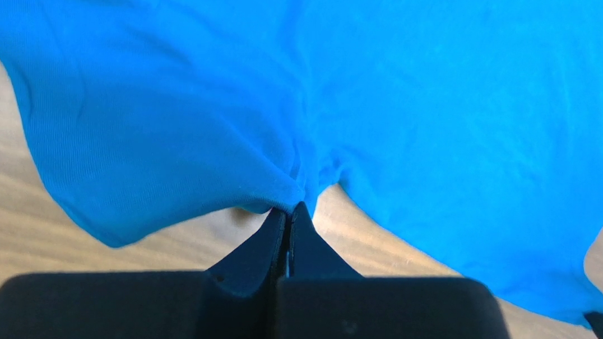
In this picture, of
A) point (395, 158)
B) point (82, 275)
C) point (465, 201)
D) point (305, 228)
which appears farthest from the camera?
point (465, 201)

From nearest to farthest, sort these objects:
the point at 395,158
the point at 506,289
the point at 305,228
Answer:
the point at 305,228 < the point at 395,158 < the point at 506,289

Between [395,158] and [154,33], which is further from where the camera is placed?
[395,158]

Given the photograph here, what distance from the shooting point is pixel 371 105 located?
0.800ft

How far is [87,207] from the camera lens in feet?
0.62

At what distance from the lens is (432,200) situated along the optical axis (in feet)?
0.97

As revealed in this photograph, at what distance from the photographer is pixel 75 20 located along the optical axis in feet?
0.53

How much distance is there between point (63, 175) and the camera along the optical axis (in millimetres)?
181

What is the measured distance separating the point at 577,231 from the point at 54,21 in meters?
0.51

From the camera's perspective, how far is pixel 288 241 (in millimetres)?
104

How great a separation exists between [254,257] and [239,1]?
149mm

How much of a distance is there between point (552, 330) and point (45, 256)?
22.52 inches

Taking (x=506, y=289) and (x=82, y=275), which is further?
(x=506, y=289)

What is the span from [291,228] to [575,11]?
0.32 m

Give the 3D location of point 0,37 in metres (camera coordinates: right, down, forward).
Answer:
(-0.128, -0.056, 0.154)

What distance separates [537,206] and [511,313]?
14.3cm

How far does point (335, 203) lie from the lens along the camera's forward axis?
0.26m

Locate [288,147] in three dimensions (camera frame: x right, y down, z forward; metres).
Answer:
(-0.008, -0.013, 0.219)

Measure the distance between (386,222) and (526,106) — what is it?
6.24 inches

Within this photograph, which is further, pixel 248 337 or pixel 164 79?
pixel 164 79

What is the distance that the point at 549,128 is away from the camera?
326 millimetres

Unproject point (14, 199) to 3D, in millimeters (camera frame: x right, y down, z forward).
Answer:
(-141, 15, 180)

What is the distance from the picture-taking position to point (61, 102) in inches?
6.71
